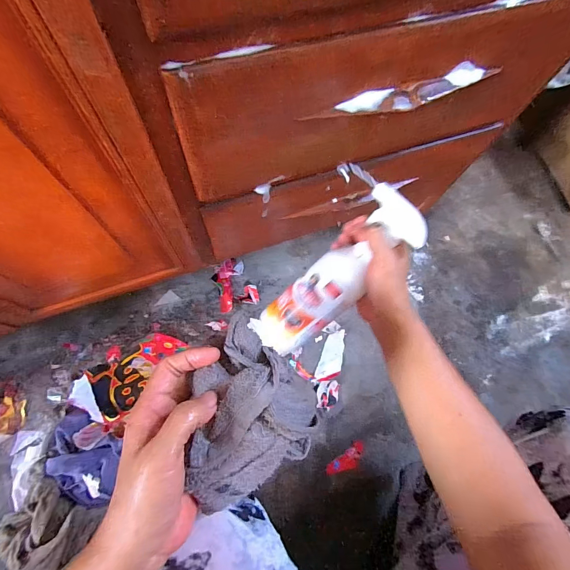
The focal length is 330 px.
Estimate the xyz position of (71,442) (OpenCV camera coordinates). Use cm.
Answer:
(-36.9, 27.2, 56.7)

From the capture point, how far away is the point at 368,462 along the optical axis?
25.35 inches

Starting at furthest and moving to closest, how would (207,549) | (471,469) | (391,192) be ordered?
1. (391,192)
2. (471,469)
3. (207,549)

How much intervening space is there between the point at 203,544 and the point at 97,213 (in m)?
0.320

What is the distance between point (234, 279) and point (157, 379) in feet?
1.589

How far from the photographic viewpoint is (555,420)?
0.363 meters

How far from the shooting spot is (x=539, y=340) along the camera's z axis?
0.745 meters

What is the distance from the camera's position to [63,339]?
677 mm

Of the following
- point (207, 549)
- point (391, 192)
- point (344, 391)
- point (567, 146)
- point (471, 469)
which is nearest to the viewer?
point (207, 549)

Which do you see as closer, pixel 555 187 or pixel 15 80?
pixel 15 80

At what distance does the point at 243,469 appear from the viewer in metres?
0.251

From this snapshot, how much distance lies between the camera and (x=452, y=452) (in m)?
0.325

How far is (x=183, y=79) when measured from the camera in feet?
0.799

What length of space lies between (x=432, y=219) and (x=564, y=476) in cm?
61.4

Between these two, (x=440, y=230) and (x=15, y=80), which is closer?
(x=15, y=80)

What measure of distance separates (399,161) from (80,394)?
2.376ft

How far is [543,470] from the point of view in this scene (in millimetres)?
337

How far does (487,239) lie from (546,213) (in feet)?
0.627

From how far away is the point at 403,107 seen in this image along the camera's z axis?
327 mm

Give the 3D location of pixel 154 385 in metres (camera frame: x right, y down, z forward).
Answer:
(-0.107, 0.082, 0.268)

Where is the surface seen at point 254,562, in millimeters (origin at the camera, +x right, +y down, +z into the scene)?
(-26, 242, 287)

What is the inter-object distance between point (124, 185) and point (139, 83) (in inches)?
4.00

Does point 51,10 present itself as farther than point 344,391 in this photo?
No
